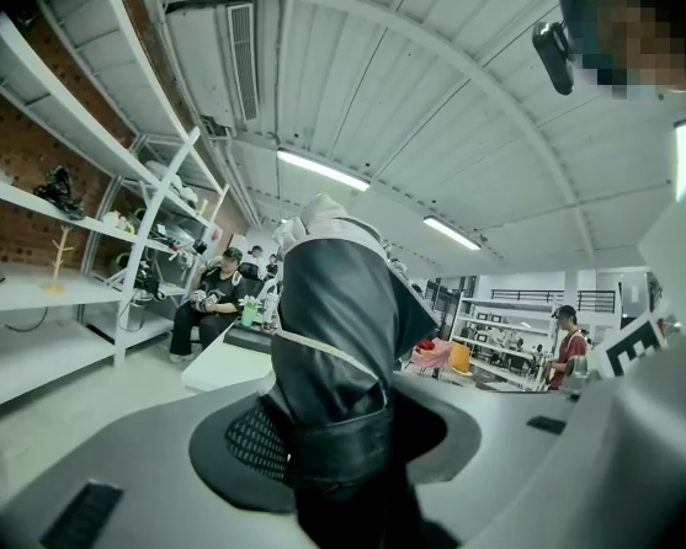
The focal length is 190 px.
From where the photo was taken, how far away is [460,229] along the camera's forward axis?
10.207 feet

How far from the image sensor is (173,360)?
130.5 centimetres

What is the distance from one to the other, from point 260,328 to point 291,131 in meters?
2.477

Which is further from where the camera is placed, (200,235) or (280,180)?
(280,180)

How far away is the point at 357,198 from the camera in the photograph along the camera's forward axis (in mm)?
3300

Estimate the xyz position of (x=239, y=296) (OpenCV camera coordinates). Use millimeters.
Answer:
(-999, 204, 1635)

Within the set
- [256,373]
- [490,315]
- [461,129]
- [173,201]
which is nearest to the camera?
[256,373]

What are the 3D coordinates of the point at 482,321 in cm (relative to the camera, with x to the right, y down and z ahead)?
(275.5, 90.5, 315.1)

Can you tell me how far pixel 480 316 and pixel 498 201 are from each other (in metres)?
2.394

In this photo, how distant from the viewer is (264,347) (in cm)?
63.5

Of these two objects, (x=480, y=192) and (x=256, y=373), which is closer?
(x=256, y=373)

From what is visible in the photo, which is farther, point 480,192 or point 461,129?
point 480,192

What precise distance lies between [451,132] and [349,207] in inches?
95.27

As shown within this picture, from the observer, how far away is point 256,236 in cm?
507.7

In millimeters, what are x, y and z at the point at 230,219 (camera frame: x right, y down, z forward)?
(-2694, -1359, 3982)

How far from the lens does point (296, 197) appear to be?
387.9 centimetres

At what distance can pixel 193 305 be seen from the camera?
1365 millimetres

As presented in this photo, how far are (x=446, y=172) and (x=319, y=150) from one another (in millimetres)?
1701

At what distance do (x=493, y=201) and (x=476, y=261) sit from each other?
7.869 feet

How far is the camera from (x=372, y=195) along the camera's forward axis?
10.017ft

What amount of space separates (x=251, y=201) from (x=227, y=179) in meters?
1.304

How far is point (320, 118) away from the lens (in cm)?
178.4

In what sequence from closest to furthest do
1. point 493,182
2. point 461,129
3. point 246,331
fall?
1. point 246,331
2. point 461,129
3. point 493,182
